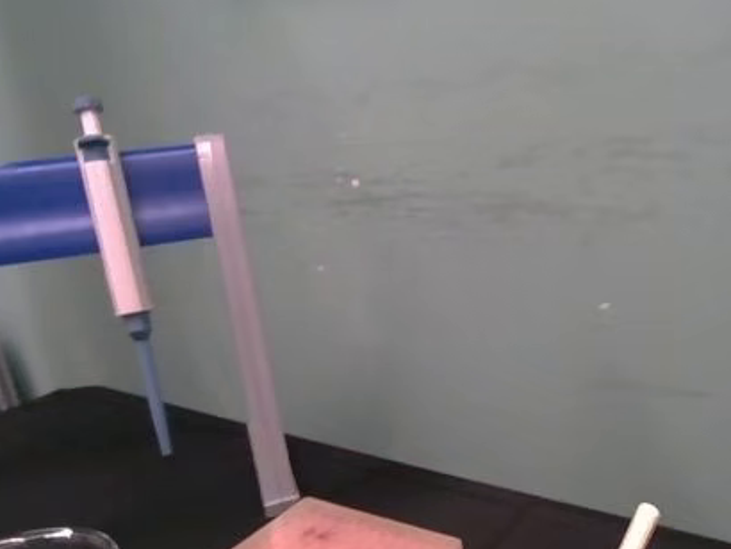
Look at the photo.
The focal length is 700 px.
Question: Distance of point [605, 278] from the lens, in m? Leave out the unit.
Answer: 0.708

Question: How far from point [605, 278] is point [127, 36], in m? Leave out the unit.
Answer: 0.788

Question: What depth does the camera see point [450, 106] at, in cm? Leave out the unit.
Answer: 77.9

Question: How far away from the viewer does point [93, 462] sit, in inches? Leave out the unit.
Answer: 26.1

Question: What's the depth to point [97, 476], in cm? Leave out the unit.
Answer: 63.3

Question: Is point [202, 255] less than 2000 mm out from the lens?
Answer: Yes.

